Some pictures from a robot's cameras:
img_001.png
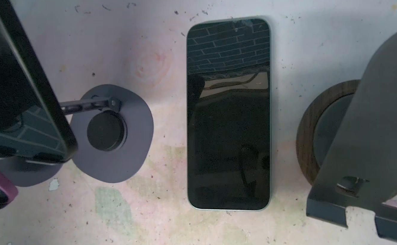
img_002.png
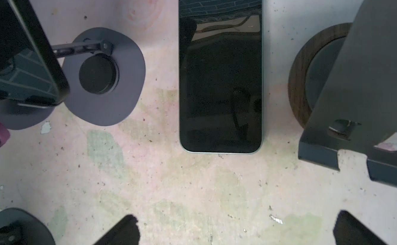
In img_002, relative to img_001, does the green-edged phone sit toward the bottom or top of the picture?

top

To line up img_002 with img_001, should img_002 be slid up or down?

down

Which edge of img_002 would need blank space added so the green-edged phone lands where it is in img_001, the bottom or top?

top

